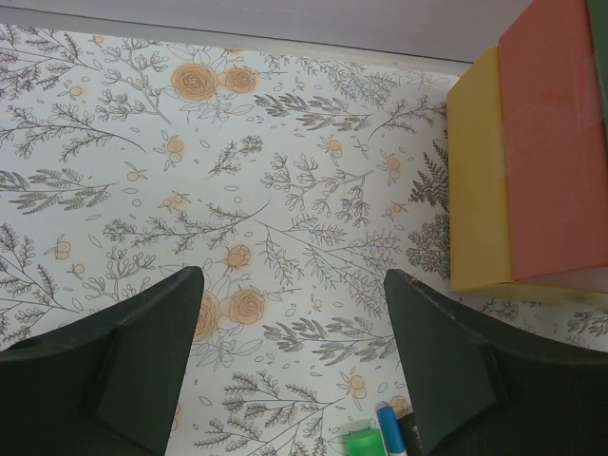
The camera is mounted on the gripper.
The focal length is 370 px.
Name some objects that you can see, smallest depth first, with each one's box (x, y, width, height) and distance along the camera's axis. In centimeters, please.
1. blue pen: [377, 407, 29, 49], 27.4 cm
2. red and yellow box: [447, 48, 161, 259], 28.8 cm

